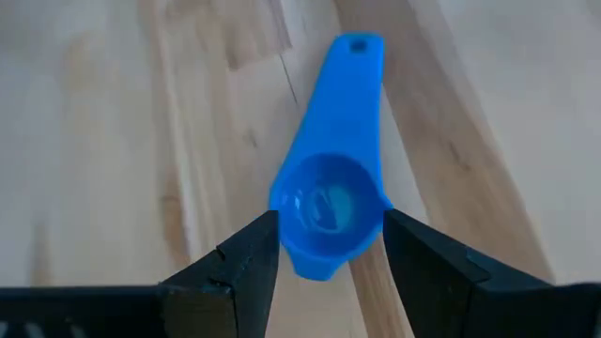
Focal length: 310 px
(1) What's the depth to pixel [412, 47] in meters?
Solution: around 0.174 metres
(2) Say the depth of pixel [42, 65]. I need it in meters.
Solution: around 0.235 metres
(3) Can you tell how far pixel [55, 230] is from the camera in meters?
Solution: around 0.201 metres
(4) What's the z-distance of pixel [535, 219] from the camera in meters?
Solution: around 0.143 metres
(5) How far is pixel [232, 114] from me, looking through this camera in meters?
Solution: around 0.190 metres
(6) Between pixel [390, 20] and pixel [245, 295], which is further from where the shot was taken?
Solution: pixel [390, 20]
